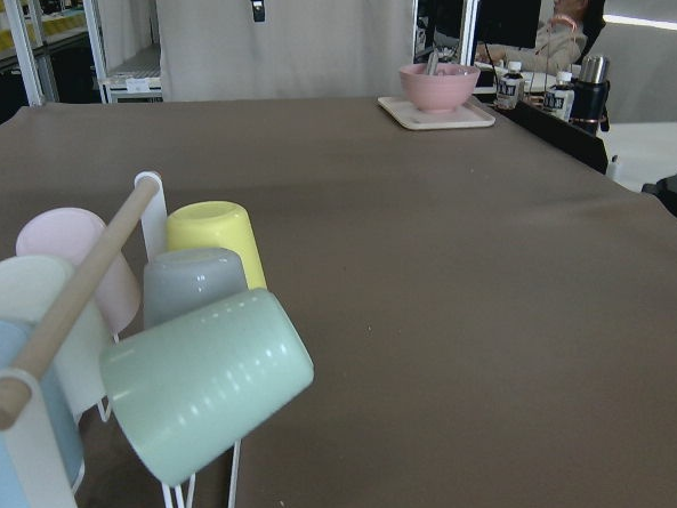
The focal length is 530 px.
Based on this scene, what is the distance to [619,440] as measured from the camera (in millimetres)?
375

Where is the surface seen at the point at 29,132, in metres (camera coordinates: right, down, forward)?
(-0.617, -0.242, 1.041)

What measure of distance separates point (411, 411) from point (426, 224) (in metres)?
0.32

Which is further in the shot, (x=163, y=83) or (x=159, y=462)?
(x=163, y=83)

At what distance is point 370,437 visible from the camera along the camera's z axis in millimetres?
380

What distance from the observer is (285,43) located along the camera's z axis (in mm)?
1231

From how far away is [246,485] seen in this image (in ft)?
1.14

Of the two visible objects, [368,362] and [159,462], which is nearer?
[159,462]

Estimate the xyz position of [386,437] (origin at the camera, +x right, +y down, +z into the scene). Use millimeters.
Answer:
(34, 132, 380)

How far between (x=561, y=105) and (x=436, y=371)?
74.6 cm

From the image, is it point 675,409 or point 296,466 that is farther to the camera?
point 675,409

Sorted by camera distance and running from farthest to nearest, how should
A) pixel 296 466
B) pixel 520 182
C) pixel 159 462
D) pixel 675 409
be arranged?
1. pixel 520 182
2. pixel 675 409
3. pixel 296 466
4. pixel 159 462

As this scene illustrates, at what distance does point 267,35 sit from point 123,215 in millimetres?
1017

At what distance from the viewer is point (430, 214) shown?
0.70 metres

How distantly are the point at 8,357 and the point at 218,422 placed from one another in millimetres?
95

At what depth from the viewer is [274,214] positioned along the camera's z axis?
0.70 m

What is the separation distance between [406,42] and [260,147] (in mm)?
536

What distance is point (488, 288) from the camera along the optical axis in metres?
0.54

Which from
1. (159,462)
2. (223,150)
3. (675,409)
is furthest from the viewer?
(223,150)

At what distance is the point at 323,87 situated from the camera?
4.215 feet

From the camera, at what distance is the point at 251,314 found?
25.0 centimetres

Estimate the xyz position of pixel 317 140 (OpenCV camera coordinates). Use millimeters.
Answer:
(-38, -208, 968)

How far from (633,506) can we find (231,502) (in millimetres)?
251
